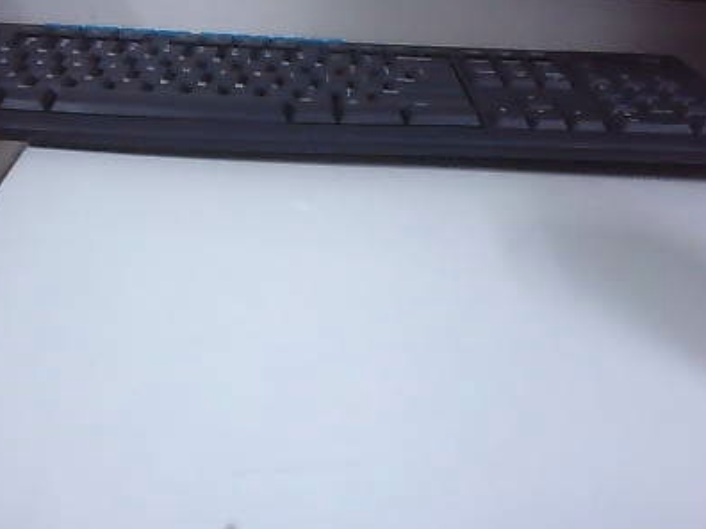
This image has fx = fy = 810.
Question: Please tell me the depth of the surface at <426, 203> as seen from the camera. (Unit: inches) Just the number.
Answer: 14.7

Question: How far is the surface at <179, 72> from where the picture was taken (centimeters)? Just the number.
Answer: 41.2

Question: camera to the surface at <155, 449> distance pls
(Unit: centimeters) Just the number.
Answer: 22.9

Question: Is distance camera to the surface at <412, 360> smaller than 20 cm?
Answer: No

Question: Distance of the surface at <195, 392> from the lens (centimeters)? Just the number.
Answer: 25.1

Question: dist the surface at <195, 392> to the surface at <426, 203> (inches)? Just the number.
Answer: 6.4

